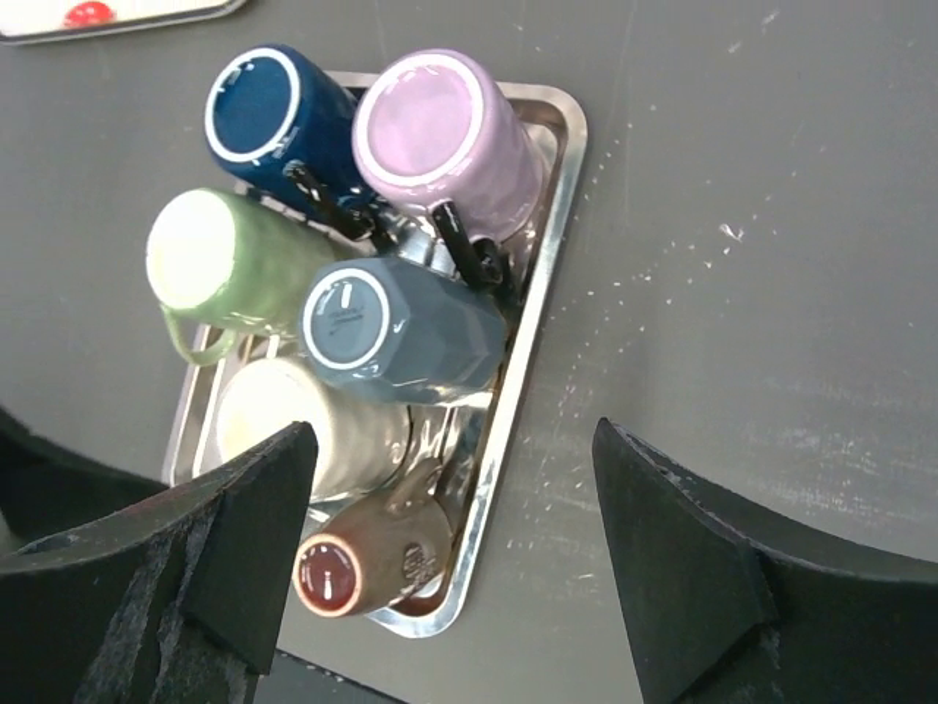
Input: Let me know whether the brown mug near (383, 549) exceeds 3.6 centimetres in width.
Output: yep
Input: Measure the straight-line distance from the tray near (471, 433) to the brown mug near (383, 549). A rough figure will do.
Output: 9 centimetres
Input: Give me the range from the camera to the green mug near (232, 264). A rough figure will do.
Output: 33 centimetres
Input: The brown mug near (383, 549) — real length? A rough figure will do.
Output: 10 centimetres
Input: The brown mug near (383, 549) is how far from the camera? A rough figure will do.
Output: 30 centimetres
